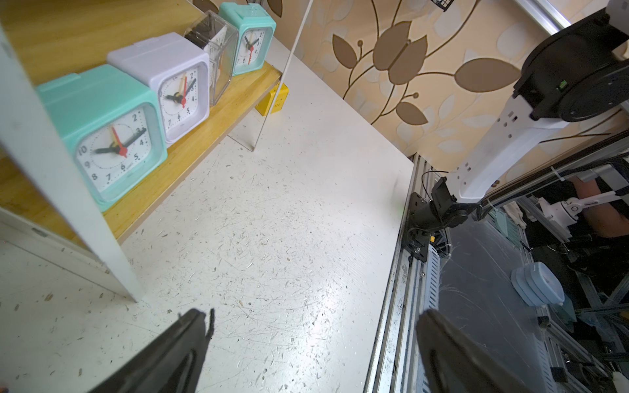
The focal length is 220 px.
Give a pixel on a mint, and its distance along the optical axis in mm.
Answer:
(109, 136), 124 mm

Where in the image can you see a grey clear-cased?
(218, 51)

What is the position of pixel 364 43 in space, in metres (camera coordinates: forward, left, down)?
(0.676, -0.157, -0.440)

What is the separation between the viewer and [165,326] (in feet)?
0.822

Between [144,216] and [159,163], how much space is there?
0.129 feet

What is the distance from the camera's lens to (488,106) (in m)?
0.628

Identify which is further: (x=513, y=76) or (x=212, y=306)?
(x=513, y=76)

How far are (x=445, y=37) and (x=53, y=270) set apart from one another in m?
0.861

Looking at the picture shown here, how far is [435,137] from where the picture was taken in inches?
28.98

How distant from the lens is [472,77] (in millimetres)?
607

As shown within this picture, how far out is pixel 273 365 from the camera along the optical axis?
0.281 meters

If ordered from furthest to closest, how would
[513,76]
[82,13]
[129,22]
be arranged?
[513,76] → [129,22] → [82,13]

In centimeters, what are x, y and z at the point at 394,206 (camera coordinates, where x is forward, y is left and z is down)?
(56.9, -21.0, 2.5)

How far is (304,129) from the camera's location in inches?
21.41

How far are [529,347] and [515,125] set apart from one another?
1.858ft

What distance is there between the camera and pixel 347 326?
0.353m

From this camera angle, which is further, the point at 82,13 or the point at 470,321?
the point at 470,321

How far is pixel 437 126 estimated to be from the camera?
71.4cm

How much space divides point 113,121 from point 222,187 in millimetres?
255
